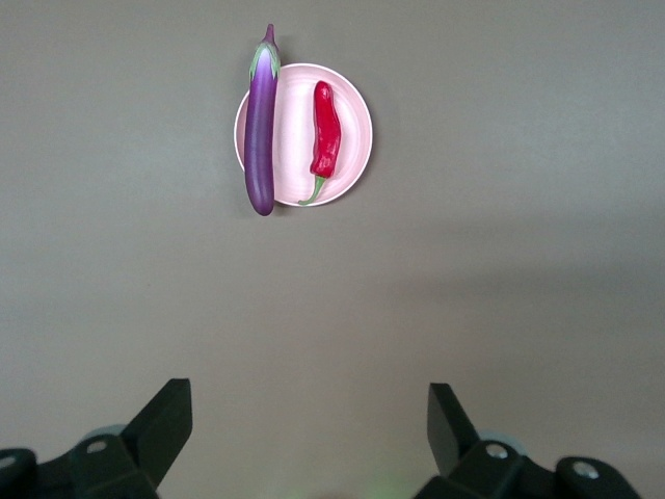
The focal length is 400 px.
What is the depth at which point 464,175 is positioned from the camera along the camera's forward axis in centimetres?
59.9

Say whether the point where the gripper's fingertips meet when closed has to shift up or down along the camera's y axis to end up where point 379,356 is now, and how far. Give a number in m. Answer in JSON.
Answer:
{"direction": "down", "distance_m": 0.102}

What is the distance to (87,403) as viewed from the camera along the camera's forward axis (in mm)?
679

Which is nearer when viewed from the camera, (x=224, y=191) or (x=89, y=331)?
(x=224, y=191)

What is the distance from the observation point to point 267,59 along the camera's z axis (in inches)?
20.53

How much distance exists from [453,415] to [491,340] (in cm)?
56.5

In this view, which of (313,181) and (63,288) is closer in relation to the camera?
(313,181)

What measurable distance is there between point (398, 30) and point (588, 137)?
0.318 meters

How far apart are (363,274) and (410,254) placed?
80 mm

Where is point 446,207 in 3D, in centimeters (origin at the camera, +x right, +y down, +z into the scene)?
(16.7, -7.0, 60.8)

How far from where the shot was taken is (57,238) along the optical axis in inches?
24.90

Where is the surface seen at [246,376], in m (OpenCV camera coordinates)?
(-0.147, 0.202, 0.662)

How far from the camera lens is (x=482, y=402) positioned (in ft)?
2.154

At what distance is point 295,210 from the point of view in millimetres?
616

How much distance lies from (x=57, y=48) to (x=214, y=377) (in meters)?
0.552

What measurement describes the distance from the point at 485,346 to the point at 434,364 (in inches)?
3.37

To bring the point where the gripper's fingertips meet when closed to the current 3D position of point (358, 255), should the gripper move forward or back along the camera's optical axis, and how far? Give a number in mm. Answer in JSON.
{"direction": "forward", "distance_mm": 460}

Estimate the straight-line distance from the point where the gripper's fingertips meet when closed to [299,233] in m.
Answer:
0.469

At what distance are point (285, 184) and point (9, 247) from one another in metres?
0.455

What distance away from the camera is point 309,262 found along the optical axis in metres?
0.628

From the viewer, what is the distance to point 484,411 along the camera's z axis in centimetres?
65.9

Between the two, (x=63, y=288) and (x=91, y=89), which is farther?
(x=63, y=288)

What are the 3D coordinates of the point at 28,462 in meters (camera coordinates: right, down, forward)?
(-0.078, 0.053, 0.102)

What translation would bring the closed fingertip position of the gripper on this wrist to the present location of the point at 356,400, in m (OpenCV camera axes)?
(0.045, 0.180, 0.499)

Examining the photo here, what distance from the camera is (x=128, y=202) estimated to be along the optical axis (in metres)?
0.620
